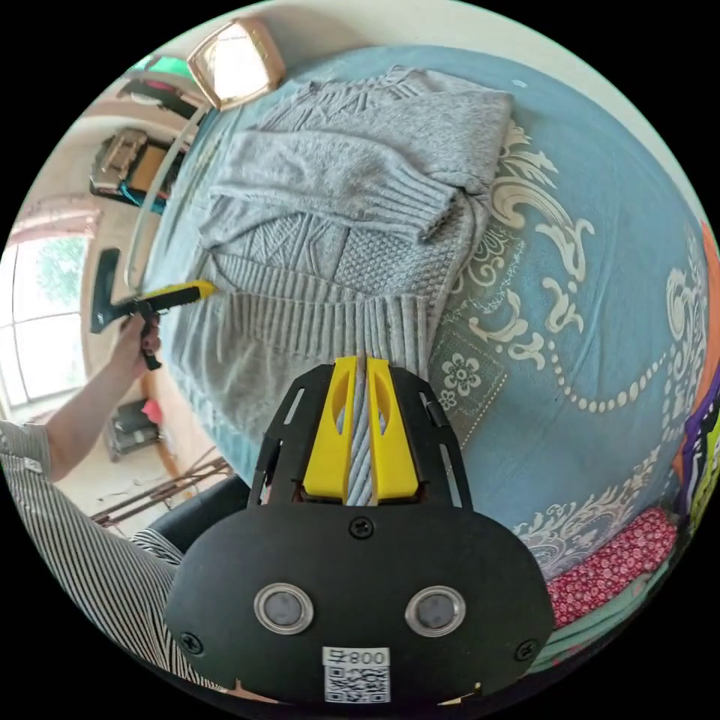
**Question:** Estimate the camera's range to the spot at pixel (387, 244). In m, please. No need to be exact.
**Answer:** 0.19

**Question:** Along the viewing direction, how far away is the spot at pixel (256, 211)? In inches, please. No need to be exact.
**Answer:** 10

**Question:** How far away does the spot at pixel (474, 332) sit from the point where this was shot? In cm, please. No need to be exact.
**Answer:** 18

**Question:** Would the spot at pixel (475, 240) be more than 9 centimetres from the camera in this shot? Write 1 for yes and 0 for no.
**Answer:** 1

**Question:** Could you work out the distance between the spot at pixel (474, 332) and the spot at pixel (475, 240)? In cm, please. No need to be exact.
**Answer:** 9

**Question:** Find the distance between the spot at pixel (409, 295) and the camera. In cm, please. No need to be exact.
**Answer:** 18

